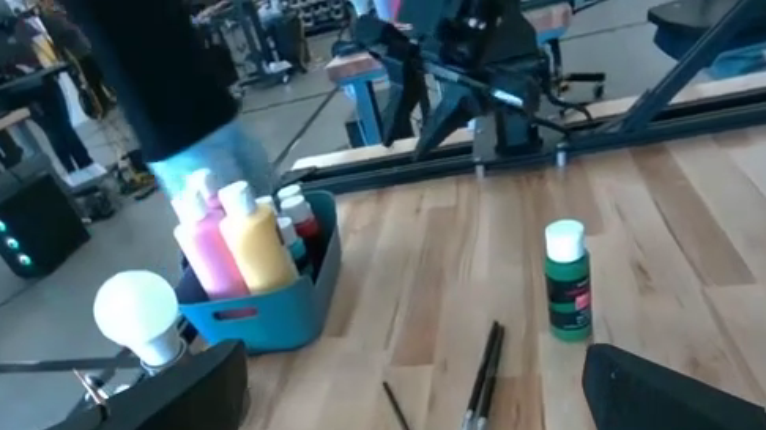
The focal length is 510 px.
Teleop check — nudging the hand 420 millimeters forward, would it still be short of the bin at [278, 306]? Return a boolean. false
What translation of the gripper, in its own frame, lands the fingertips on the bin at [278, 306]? 97 millimeters left, 121 millimeters down, 334 millimeters forward
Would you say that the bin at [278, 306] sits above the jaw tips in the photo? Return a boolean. true
